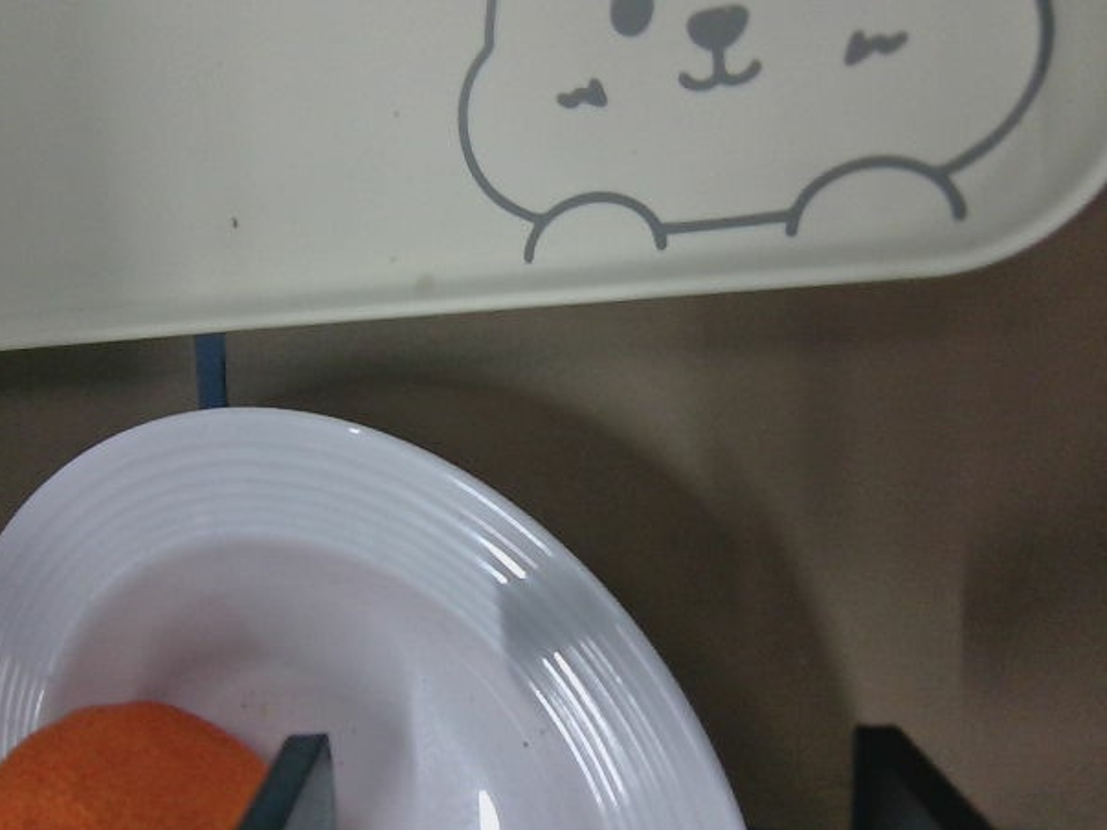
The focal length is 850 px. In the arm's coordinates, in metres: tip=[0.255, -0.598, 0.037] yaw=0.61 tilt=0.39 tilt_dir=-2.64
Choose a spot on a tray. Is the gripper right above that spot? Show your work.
Tray: pixel (158, 166)
Where the gripper would land: (598, 740)
Gap right in the picture: about -0.123 m
Gap up in the picture: about 0.129 m
Picture right, in the arm's axes = (cos(yaw), sin(yaw)) = (cos(0.61), sin(0.61)) = (0.820, 0.573)
Picture up, in the arm's axes = (-sin(yaw), cos(yaw)) = (-0.573, 0.820)
Move = gap right * picture right + gap up * picture up = -0.123 * (0.820, 0.573) + 0.129 * (-0.573, 0.820) = (-0.175, 0.035) m
Target = tip + move = (0.255, -0.598) + (-0.175, 0.035) = (0.080, -0.563) m
Distance to move = sqrt((-0.175)^2 + 0.035^2) = 0.178 m
Lined up (within 0.02 m)? 0.178 >= 0.02, so no
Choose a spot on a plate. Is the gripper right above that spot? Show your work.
Plate: pixel (276, 573)
Where the gripper would land: (598, 740)
Gap right in the picture: about -0.084 m
Gap up in the picture: about 0.026 m
Picture right, in the arm's axes = (cos(yaw), sin(yaw)) = (cos(0.61), sin(0.61)) = (0.820, 0.573)
Picture up, in the arm's axes = (-sin(yaw), cos(yaw)) = (-0.573, 0.820)
Move = gap right * picture right + gap up * picture up = -0.084 * (0.820, 0.573) + 0.026 * (-0.573, 0.820) = (-0.084, -0.027) m
Target = tip + move = (0.255, -0.598) + (-0.084, -0.027) = (0.171, -0.625) m
Distance to move = sqrt((-0.084)^2 + (-0.027)^2) = 0.088 m
Lined up (within 0.02 m)? 0.088 >= 0.02, so no
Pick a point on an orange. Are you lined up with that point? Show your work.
Orange: pixel (118, 785)
Where the gripper would land: (598, 740)
Gap right in the picture: about -0.103 m
Gap up in the picture: about -0.016 m
Picture right, in the arm's axes = (cos(yaw), sin(yaw)) = (cos(0.61), sin(0.61)) = (0.820, 0.573)
Picture up, in the arm's axes = (-sin(yaw), cos(yaw)) = (-0.573, 0.820)
Move = gap right * picture right + gap up * picture up = -0.103 * (0.820, 0.573) + (-0.016) * (-0.573, 0.820) = (-0.075, -0.072) m
Target = tip + move = (0.255, -0.598) + (-0.075, -0.072) = (0.180, -0.670) m
Distance to move = sqrt((-0.075)^2 + (-0.072)^2) = 0.104 m
Lined up (within 0.02 m)? 0.104 >= 0.02, so no
